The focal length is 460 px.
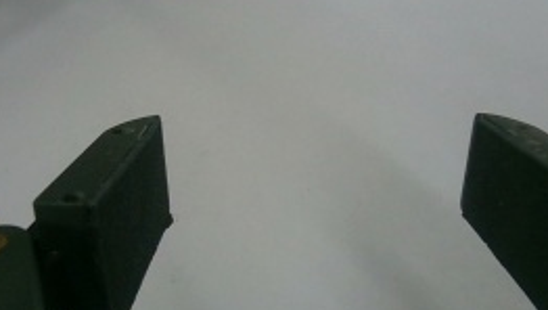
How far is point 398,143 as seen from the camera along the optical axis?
0.607 feet

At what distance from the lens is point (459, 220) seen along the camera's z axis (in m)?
0.16

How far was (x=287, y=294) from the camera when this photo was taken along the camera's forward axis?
0.550 feet

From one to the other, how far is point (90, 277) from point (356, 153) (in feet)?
0.44

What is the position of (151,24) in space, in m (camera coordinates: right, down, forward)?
(-0.079, -0.084, 0.294)

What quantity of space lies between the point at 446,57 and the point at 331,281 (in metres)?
0.11

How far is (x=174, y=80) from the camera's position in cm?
25.6

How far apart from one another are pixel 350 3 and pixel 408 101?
7.6 cm

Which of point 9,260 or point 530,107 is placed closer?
point 9,260

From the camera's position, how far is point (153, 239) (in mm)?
96

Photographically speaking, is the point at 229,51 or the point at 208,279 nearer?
the point at 208,279

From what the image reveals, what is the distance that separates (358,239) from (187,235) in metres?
0.07

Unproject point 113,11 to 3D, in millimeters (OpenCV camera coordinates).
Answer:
(-111, -99, 317)

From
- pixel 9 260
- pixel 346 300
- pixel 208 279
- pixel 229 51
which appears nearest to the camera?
pixel 9 260

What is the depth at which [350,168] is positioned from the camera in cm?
18.7

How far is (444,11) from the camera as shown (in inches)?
8.46

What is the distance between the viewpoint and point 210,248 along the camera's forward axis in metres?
0.19

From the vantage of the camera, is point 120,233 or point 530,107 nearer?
point 120,233

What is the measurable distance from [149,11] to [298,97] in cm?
14.3

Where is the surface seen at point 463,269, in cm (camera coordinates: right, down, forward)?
(6.3, 3.8, 15.0)

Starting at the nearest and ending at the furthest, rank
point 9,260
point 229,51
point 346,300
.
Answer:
point 9,260
point 346,300
point 229,51

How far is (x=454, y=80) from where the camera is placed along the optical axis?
192 millimetres

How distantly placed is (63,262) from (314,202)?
4.82 inches
